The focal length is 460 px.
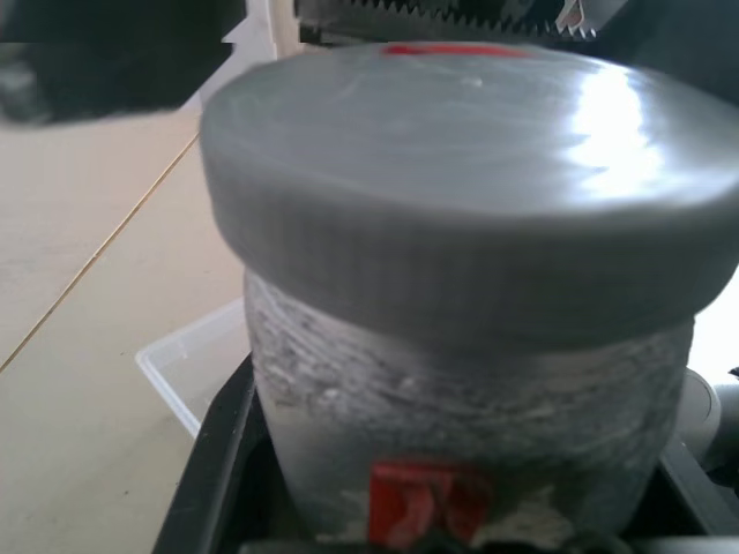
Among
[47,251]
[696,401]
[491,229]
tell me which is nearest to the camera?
[491,229]

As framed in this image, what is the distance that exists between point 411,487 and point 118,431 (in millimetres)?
247

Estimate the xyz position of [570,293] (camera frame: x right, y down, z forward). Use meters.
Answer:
(0.021, 0.002, 0.047)

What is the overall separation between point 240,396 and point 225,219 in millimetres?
32

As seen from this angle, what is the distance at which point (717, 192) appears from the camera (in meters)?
0.047

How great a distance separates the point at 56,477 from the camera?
22.9 cm

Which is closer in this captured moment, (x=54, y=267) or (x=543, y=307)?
(x=543, y=307)

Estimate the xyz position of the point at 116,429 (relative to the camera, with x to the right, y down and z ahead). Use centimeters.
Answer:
(-14.1, 8.4, 25.0)

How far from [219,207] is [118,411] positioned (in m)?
0.256

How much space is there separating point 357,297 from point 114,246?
0.414m

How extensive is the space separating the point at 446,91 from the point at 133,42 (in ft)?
0.155

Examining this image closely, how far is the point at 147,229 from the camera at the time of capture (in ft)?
1.380

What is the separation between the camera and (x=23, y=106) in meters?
0.062

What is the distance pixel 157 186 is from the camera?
0.493 m

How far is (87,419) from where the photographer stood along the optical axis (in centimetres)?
25.5

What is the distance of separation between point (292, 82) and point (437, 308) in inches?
1.46

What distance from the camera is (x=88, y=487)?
0.224 metres

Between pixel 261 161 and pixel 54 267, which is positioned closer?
pixel 261 161

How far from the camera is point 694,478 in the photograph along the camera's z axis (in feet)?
0.217

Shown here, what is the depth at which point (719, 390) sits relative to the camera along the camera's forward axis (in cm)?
31.3

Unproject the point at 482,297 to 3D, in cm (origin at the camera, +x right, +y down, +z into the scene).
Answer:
(1.2, 0.2, 4.7)

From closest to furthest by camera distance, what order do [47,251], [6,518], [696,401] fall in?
[6,518]
[696,401]
[47,251]

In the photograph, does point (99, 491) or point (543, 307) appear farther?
point (99, 491)
